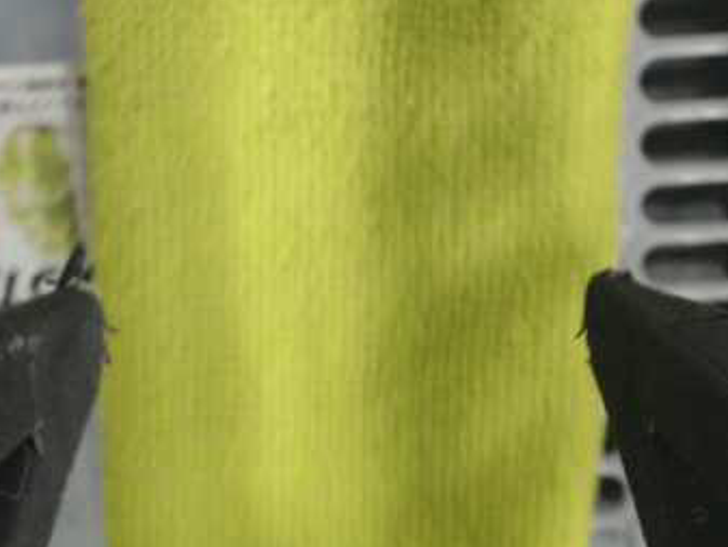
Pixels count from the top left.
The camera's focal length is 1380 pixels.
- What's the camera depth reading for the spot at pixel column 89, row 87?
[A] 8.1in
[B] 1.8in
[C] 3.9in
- A
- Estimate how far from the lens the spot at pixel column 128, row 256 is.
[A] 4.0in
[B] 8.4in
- B
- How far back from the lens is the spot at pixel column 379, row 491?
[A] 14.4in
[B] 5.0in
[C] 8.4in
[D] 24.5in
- C
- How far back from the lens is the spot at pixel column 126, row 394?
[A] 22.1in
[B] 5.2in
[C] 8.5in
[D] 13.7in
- C
